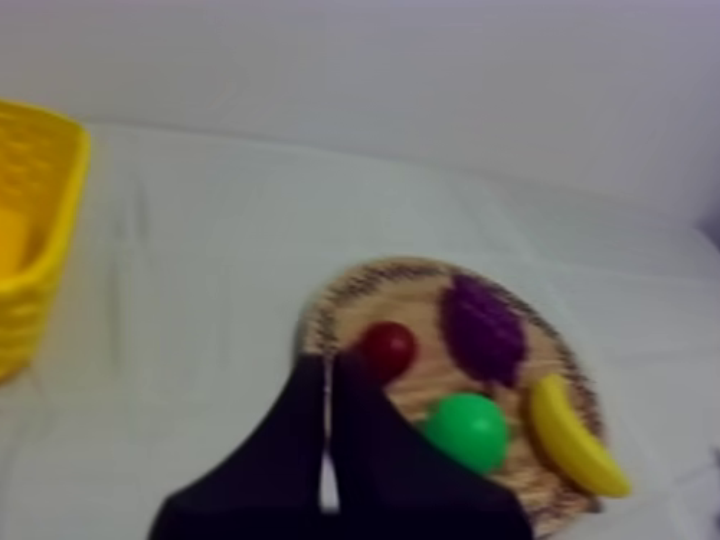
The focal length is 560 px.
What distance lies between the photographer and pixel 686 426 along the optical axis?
1.908 feet

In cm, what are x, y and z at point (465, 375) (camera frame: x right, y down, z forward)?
(10.1, 9.9, 51.7)

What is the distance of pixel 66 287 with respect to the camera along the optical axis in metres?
0.42

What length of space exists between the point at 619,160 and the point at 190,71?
72.1 centimetres

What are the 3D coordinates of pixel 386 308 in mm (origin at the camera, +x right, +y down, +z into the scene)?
(25, 37, 533)

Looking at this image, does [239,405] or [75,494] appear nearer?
[75,494]

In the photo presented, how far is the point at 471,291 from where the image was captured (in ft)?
1.82

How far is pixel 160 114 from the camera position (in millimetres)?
621

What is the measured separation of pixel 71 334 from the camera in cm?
39.3

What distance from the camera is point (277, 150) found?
70.0 centimetres

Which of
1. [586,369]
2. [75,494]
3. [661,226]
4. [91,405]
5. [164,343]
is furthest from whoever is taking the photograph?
[661,226]

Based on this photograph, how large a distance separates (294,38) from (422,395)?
42.4 centimetres

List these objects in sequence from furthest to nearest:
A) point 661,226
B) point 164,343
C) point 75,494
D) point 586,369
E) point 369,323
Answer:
point 661,226 → point 586,369 → point 369,323 → point 164,343 → point 75,494

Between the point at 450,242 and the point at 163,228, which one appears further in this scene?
the point at 450,242

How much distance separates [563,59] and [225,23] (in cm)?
47.5

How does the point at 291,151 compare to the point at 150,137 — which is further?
the point at 291,151

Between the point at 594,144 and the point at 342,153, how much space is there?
432 millimetres

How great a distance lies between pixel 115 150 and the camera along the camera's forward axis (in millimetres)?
578

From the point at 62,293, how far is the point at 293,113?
1.231 feet

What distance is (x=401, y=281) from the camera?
0.57 m

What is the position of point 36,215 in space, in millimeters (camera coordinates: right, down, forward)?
(-288, -50, 437)

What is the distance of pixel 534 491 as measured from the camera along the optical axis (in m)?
0.44

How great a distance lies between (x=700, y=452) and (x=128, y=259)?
667 millimetres
